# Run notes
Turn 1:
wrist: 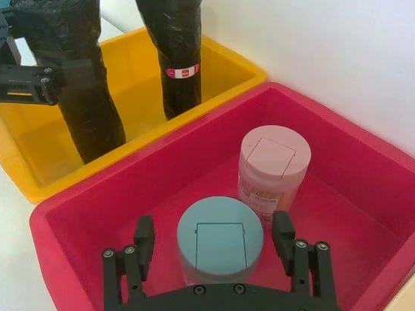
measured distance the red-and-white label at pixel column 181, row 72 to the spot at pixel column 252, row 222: 17 cm
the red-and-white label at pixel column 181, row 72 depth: 28 cm
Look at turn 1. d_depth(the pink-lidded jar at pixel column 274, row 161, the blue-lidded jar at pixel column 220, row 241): 4 cm
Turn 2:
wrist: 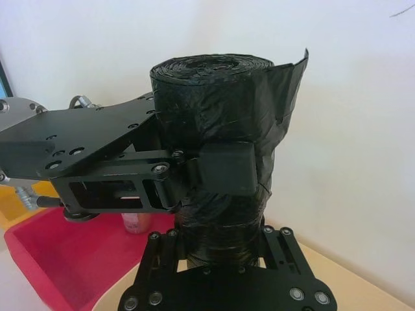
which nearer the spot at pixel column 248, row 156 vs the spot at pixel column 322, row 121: the spot at pixel column 248, row 156
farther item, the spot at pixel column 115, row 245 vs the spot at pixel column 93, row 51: the spot at pixel column 93, row 51
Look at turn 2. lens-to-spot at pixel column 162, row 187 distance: 9 cm
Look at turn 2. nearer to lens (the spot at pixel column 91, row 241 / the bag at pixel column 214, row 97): the bag at pixel column 214, row 97
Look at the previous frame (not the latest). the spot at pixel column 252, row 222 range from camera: 17 cm
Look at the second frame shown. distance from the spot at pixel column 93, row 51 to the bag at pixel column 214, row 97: 47 cm
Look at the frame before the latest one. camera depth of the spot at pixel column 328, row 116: 26 cm
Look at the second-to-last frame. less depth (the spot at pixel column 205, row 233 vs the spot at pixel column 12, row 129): the spot at pixel column 205, row 233
